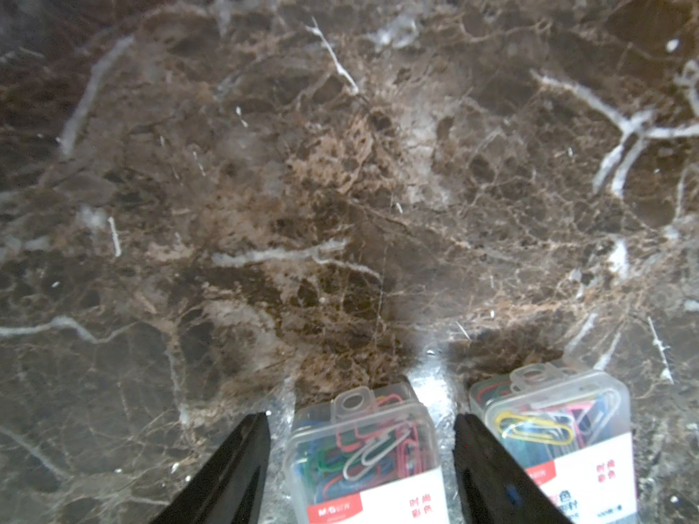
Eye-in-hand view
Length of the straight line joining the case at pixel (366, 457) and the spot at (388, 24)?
Roughly 137 millimeters.

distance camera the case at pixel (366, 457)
Roughly 98 millimeters.

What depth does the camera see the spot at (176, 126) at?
Roughly 99 millimeters.

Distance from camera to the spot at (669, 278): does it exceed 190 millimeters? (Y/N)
N.

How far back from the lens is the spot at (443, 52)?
Roughly 101 millimeters.

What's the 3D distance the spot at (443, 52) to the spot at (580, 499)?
Roughly 157 millimeters.

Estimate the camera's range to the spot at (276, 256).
Roughly 107 millimeters.

